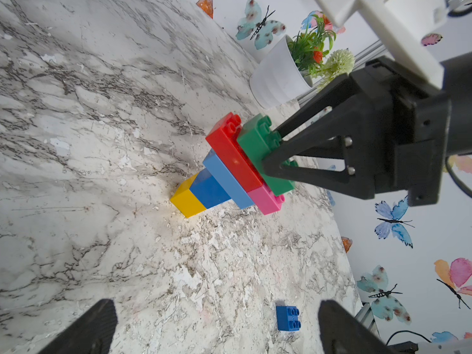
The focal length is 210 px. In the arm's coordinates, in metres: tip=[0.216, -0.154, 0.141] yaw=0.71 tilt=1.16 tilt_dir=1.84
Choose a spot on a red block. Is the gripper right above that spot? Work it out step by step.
Red block: pixel (222, 136)
Spot straight below the gripper: (103, 312)
Gap right in the picture ≈ 0.018 m
Gap up in the picture ≈ 0.110 m
Picture right, in the arm's axes = (cos(yaw), sin(yaw)) = (cos(0.71), sin(0.71)) = (0.758, 0.652)
Picture up, in the arm's axes = (-sin(yaw), cos(yaw)) = (-0.652, 0.758)
Move = gap right × picture right + gap up × picture up = 0.018 × (0.758, 0.652) + 0.110 × (-0.652, 0.758) = (-0.058, 0.095) m
Target = tip + move = (0.216, -0.154) + (-0.058, 0.095) = (0.158, -0.059) m
Distance to move = √((-0.058)² + 0.095²) = 0.111 m
Lined up (within 0.02 m)? 0.111 ≥ 0.02, so no
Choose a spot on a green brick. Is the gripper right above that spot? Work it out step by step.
Green brick: pixel (258, 142)
Spot straight below the gripper: (103, 312)
Gap right in the picture ≈ 0.033 m
Gap up in the picture ≈ 0.102 m
Picture right, in the arm's axes = (cos(yaw), sin(yaw)) = (cos(0.71), sin(0.71)) = (0.758, 0.652)
Picture up, in the arm's axes = (-sin(yaw), cos(yaw)) = (-0.652, 0.758)
Move = gap right × picture right + gap up × picture up = 0.033 × (0.758, 0.652) + 0.102 × (-0.652, 0.758) = (-0.041, 0.099) m
Target = tip + move = (0.216, -0.154) + (-0.041, 0.099) = (0.175, -0.055) m
Distance to move = √((-0.041)² + 0.099²) = 0.107 m
Lined up (within 0.02 m)? 0.107 ≥ 0.02, so no
